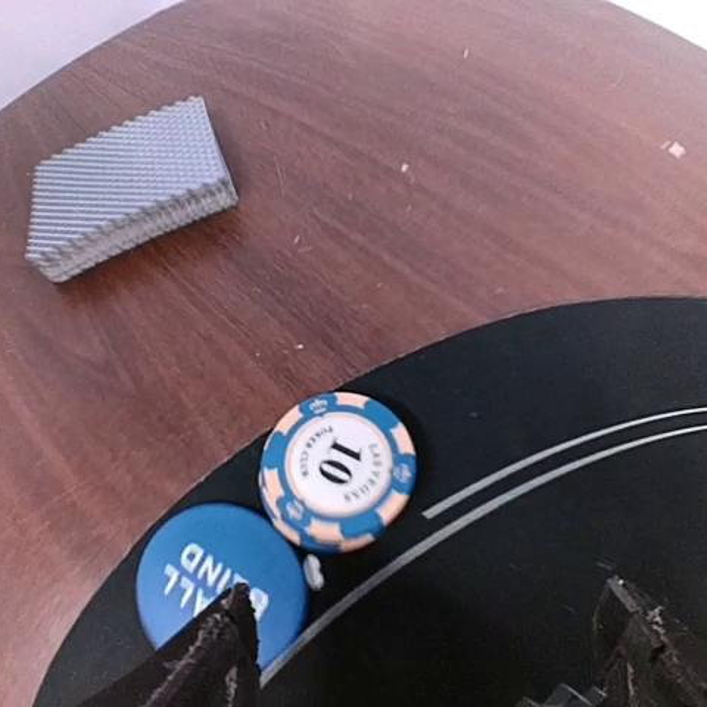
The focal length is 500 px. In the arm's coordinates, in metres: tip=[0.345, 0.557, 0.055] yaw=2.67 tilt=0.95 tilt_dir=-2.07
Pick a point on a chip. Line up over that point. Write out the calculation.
Chip: at (338, 460)
Spot straight below the gripper: (425, 618)
Error right in the picture ~ -0.023 m
Error up in the picture ~ 0.040 m
Picture right, in the arm's axes = (cos(yaw), sin(yaw)) = (cos(2.67), sin(2.67)) = (-0.891, 0.454)
Picture up, in the arm's axes = (-sin(yaw), cos(yaw)) = (-0.454, -0.891)
Move = error right * picture right + error up * picture up = -0.023 * (-0.891, 0.454) + 0.040 * (-0.454, -0.891) = (0.002, -0.046) m
Target = tip + move = (0.345, 0.557) + (0.002, -0.046) = (0.347, 0.511) m
Distance to move = sqrt(0.002**2 + (-0.046)**2) = 0.046 m
Lined up before moving (within 0.02 m)? 0.046 >= 0.02, so no
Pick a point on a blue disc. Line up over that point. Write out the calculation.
Blue disc: at (214, 545)
Spot straight below the gripper: (425, 618)
Error right in the picture ~ -0.056 m
Error up in the picture ~ 0.016 m
Picture right, in the arm's axes = (cos(yaw), sin(yaw)) = (cos(2.67), sin(2.67)) = (-0.891, 0.454)
Picture up, in the arm's axes = (-sin(yaw), cos(yaw)) = (-0.454, -0.891)
Move = error right * picture right + error up * picture up = -0.056 * (-0.891, 0.454) + 0.016 * (-0.454, -0.891) = (0.043, -0.040) m
Target = tip + move = (0.345, 0.557) + (0.043, -0.040) = (0.388, 0.517) m
Distance to move = sqrt(0.043**2 + (-0.040)**2) = 0.059 m
Lined up before moving (within 0.02 m)? 0.059 >= 0.02, so no
